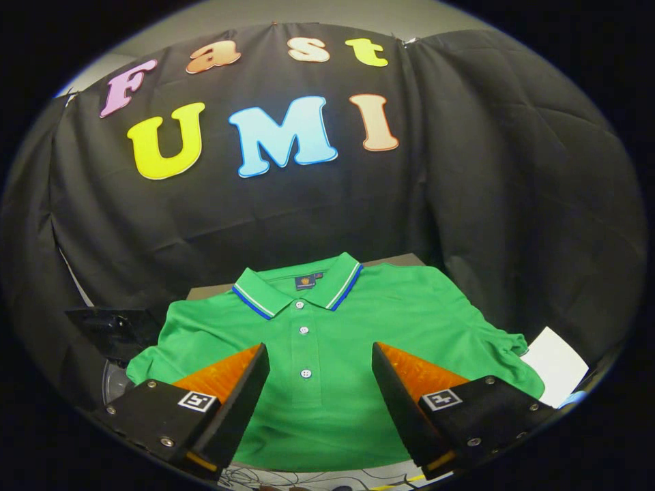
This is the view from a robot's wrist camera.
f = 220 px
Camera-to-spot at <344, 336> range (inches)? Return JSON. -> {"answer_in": 8.2}
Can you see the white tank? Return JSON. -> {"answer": false}
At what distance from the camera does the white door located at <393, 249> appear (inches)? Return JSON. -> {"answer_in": null}
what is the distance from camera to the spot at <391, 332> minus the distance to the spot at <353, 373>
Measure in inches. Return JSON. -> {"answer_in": 1.6}
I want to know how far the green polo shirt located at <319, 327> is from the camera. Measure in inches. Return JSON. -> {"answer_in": 8.7}
